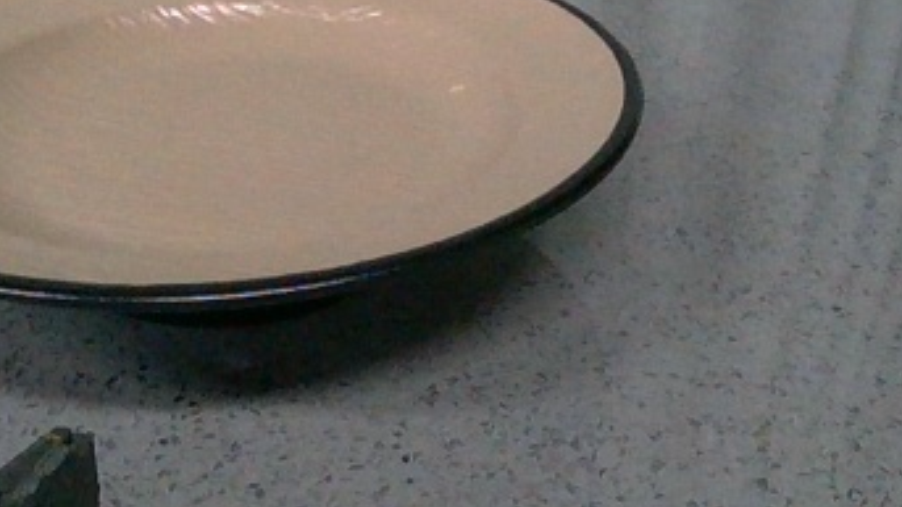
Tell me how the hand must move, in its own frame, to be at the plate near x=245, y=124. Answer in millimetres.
left: 60; down: 63; forward: 217
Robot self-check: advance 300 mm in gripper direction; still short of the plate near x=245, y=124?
No.
